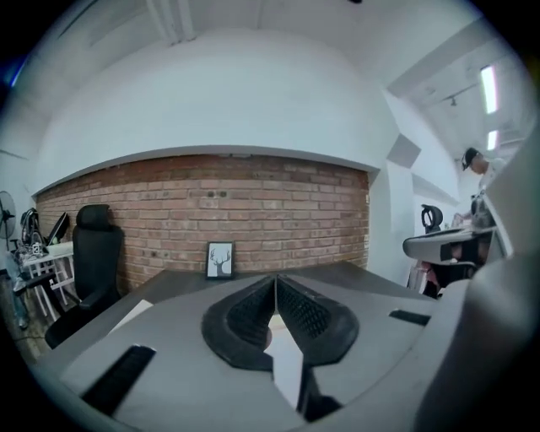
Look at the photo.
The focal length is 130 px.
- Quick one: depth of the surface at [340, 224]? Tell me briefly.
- The camera sees the surface at [340, 224] at a depth of 80.1 centimetres.
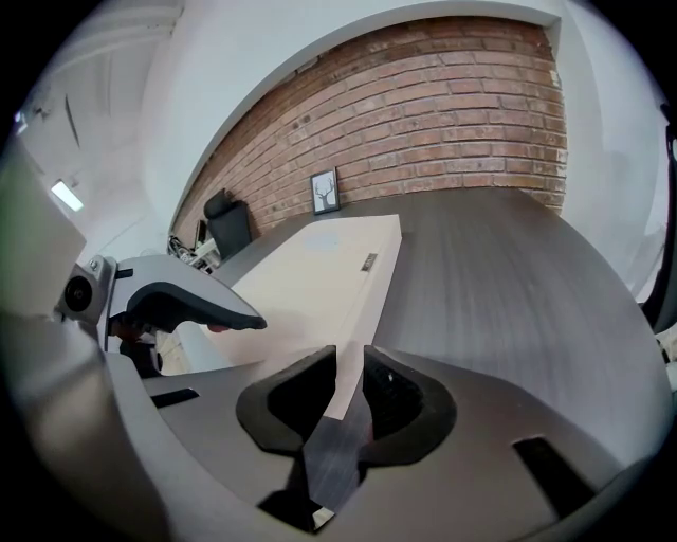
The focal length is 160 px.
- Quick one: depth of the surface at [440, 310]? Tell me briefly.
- The camera sees the surface at [440, 310] at a depth of 16.5 centimetres.
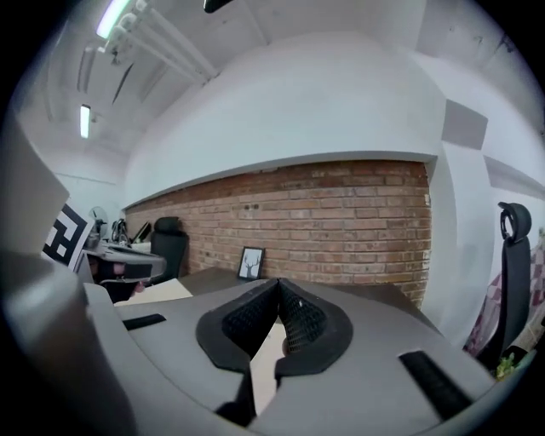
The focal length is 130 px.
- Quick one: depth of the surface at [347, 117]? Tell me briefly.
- The camera sees the surface at [347, 117] at a depth of 50.2 centimetres.
